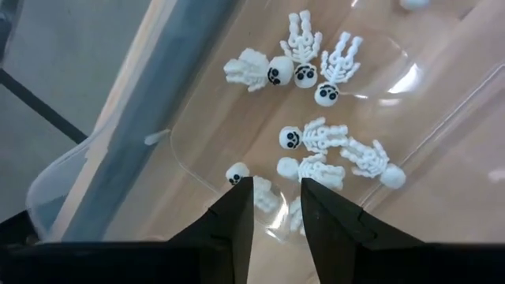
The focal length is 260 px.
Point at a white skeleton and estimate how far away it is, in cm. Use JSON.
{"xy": [371, 158], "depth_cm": 13.3}
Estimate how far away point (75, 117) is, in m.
1.26
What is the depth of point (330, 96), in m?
0.12
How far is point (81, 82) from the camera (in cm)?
119.0
